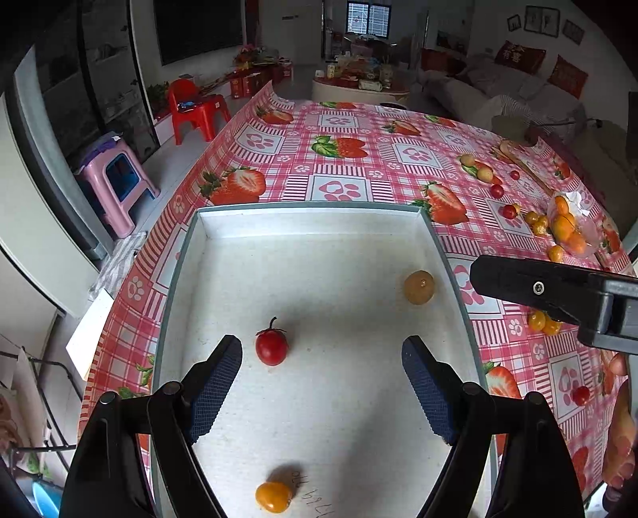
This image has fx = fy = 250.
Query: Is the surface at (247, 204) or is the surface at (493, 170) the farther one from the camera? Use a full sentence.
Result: Between the surface at (247, 204) and the surface at (493, 170), the more distant from the lens is the surface at (493, 170).
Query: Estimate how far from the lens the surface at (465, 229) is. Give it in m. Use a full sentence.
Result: From the viewpoint of this photo, the surface at (465, 229) is 0.252 m away.
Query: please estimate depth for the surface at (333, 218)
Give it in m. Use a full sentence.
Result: From the viewpoint of this photo, the surface at (333, 218) is 0.217 m away.
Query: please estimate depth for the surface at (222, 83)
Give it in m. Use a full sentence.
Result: Along the camera's viewing axis, the surface at (222, 83) is 1.947 m out.
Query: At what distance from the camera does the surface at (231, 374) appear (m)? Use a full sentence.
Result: The surface at (231, 374) has a depth from the camera of 0.096 m.
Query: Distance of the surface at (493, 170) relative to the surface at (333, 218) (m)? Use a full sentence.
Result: In the real scene, the surface at (333, 218) and the surface at (493, 170) are separated by 0.374 m, point to point.
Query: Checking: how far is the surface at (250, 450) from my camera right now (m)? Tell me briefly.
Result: The depth of the surface at (250, 450) is 0.123 m.
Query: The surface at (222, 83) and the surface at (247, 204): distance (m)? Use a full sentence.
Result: The distance separating the surface at (222, 83) and the surface at (247, 204) is roughly 2.853 m.
